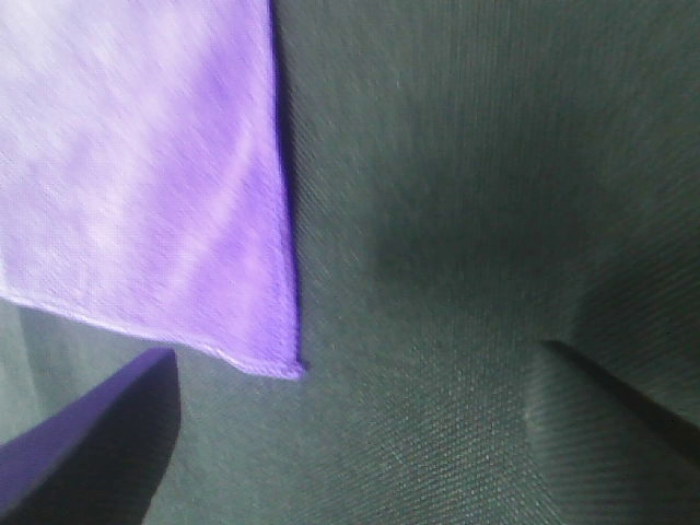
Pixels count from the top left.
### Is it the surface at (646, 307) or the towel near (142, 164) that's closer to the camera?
the surface at (646, 307)

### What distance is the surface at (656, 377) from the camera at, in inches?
5.0 in

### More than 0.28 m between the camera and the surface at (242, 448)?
nope

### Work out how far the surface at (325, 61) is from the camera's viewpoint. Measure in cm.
15.1 cm

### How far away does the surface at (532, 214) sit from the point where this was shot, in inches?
5.2 in

